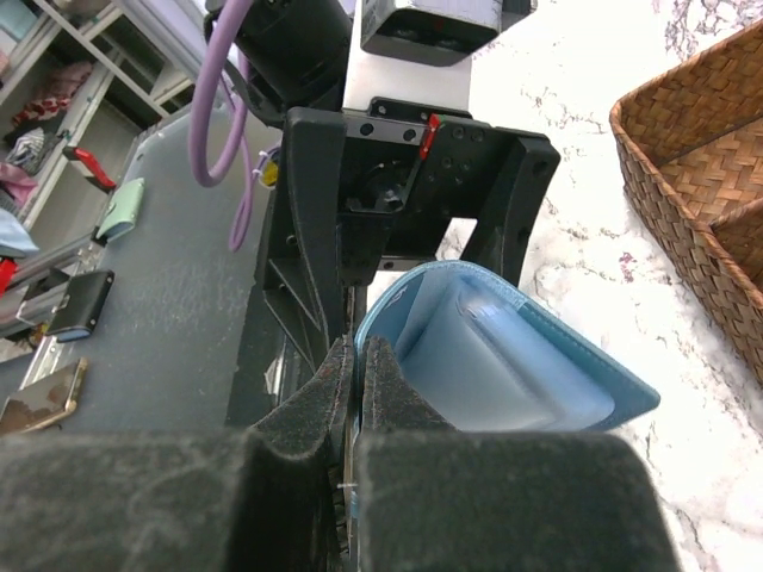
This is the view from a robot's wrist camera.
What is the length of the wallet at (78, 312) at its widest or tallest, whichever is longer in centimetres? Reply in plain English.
I'd guess 10.9 centimeters.
